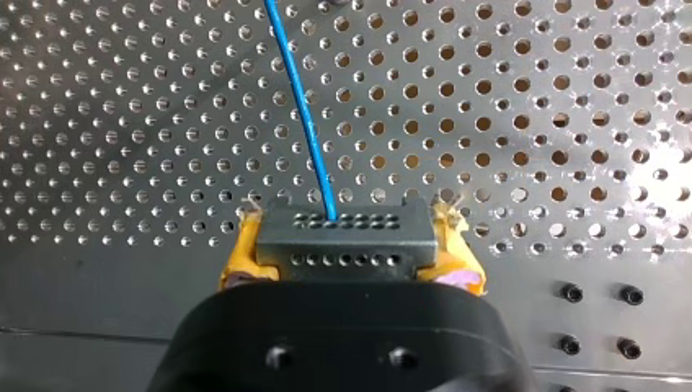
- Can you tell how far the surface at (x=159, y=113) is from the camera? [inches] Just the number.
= 12.6
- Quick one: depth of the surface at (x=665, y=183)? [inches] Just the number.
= 10.2
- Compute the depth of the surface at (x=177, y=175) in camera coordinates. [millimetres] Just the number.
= 322
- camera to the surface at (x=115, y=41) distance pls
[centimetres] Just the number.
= 32.0
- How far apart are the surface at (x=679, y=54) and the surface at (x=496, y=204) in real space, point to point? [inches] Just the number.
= 4.7
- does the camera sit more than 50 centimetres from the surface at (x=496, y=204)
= No.
